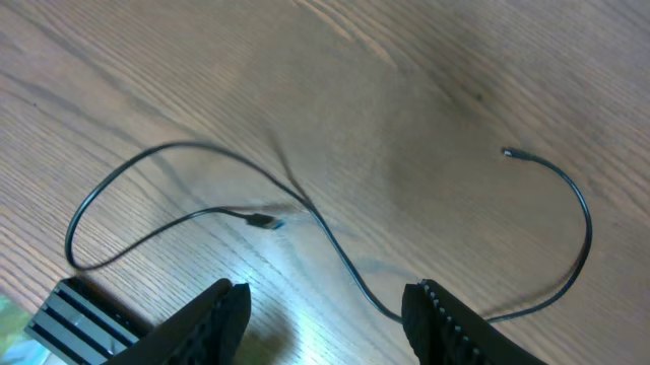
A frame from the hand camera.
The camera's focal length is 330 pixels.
find the forward offset of the small plug at (262, 221) from the fingertips along the approach axis
In cm, please. Number only. 23
The small plug at (262, 221) sits on which side of the fingers, left or right? left
